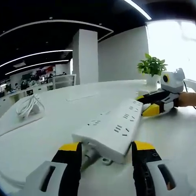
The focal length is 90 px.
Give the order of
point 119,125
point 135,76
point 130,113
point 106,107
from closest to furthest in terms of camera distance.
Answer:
point 119,125 → point 130,113 → point 106,107 → point 135,76

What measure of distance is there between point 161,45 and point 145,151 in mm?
2677

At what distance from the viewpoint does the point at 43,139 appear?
13.8 centimetres

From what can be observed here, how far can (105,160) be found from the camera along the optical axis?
0.323 feet

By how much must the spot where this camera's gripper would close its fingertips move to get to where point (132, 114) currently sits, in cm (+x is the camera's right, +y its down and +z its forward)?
(6.2, -2.5, 4.2)

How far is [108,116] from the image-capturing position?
142mm

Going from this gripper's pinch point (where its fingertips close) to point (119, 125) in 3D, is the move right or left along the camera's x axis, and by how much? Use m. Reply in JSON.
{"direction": "right", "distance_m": 0.026}

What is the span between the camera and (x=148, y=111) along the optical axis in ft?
0.60

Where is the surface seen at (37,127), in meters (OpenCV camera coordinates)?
(-0.163, 0.074, 0.181)

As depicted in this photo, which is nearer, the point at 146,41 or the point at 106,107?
the point at 106,107

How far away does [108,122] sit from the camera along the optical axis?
0.13 metres

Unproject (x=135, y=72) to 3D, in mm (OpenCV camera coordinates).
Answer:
(1126, -803, 2367)

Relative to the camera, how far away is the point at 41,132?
0.16 metres

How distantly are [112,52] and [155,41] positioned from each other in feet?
5.41

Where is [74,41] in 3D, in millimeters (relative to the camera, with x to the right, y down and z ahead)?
(-927, -2160, 2683)

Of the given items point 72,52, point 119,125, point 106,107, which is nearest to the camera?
point 119,125

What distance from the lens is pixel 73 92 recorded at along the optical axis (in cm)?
58.1

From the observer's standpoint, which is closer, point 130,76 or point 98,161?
point 98,161

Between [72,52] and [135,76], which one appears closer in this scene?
[135,76]

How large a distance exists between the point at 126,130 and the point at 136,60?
2683mm

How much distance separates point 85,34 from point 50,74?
3.27 meters

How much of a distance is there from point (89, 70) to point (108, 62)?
0.89 meters

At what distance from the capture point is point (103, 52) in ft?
10.79

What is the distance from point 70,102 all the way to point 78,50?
2.76 meters

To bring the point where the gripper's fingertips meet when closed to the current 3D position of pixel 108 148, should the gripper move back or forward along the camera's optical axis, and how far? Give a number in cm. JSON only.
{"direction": "back", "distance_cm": 2.9}

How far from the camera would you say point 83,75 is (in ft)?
9.02

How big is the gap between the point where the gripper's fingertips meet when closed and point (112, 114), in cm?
4.5
